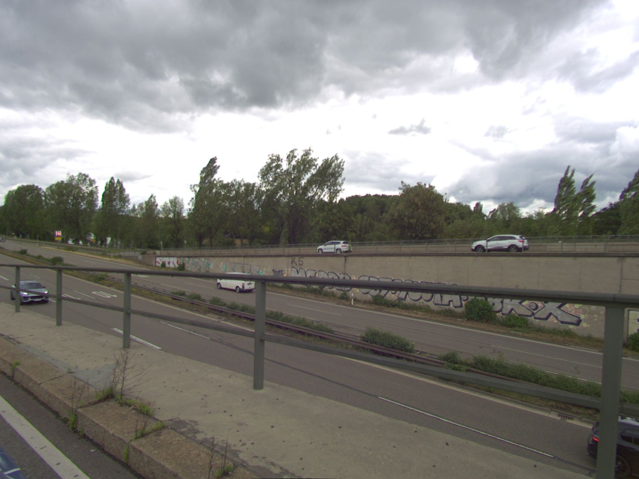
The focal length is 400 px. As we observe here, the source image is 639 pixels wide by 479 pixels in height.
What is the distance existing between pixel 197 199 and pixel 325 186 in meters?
23.2

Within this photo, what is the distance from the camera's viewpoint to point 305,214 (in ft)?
207

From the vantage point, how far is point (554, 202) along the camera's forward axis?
127 feet

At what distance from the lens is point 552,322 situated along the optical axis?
29.7 metres

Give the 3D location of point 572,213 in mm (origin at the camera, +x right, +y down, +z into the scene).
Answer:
(23142, -2305, 37977)

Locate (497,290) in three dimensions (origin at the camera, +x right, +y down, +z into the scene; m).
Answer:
(13.77, 3.87, 31.87)

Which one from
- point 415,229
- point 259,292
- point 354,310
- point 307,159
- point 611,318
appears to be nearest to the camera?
point 611,318

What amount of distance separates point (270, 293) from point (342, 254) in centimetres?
942

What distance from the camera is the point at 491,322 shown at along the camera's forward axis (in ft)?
104

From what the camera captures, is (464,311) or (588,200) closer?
(464,311)

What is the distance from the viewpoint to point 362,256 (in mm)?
39420

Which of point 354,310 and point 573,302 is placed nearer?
point 573,302

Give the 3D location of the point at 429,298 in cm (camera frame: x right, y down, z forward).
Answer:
(950, 498, 3538)

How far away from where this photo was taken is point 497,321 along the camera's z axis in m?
31.5

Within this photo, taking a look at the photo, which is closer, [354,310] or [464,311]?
[464,311]

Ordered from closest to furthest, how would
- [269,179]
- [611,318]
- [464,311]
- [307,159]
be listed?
[611,318]
[464,311]
[307,159]
[269,179]

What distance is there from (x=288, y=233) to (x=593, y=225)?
41.2m

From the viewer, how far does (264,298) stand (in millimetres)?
40840

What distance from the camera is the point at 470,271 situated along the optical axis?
3319 centimetres

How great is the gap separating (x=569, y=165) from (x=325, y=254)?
80.7ft

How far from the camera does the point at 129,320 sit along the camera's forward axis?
28109 mm

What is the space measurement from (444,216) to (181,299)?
97.6 feet

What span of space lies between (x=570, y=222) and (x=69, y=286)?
51.3 meters
